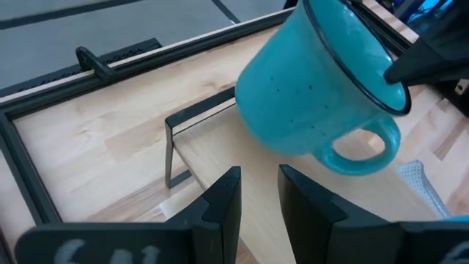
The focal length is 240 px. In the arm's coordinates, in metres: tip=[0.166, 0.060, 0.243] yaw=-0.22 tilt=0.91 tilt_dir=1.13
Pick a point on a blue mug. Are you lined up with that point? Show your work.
Blue mug: at (315, 94)
Spot straight below the gripper: (193, 240)
Gap right in the picture ≈ 0.041 m
Gap up in the picture ≈ 0.058 m
Picture right, in the arm's axes = (cos(yaw), sin(yaw)) = (cos(-0.22), sin(-0.22)) = (0.976, -0.218)
Picture up, in the arm's axes = (-sin(yaw), cos(yaw)) = (0.218, 0.976)
Move = gap right · picture right + gap up · picture up = 0.041 · (0.976, -0.218) + 0.058 · (0.218, 0.976) = (0.053, 0.048) m
New position = tip + move = (0.166, 0.060) + (0.053, 0.048) = (0.219, 0.108) m
Length of the move = √(0.053² + 0.048²) = 0.072 m
Lined up (within 0.02 m)? 0.072 ≥ 0.02, so no
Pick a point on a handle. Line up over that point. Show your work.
Handle: at (347, 167)
Spot straight below the gripper: (193, 240)
Gap right in the picture ≈ 0.100 m
Gap up in the picture ≈ 0.037 m
Picture right, in the arm's axes = (cos(yaw), sin(yaw)) = (cos(-0.22), sin(-0.22)) = (0.976, -0.218)
Picture up, in the arm's axes = (-sin(yaw), cos(yaw)) = (0.218, 0.976)
Move = gap right · picture right + gap up · picture up = 0.100 · (0.976, -0.218) + 0.037 · (0.218, 0.976) = (0.106, 0.014) m
New position = tip + move = (0.166, 0.060) + (0.106, 0.014) = (0.272, 0.074) m
Length of the move = √(0.106² + 0.014²) = 0.107 m
Already lined up (within 0.02 m)? 0.107 ≥ 0.02, so no
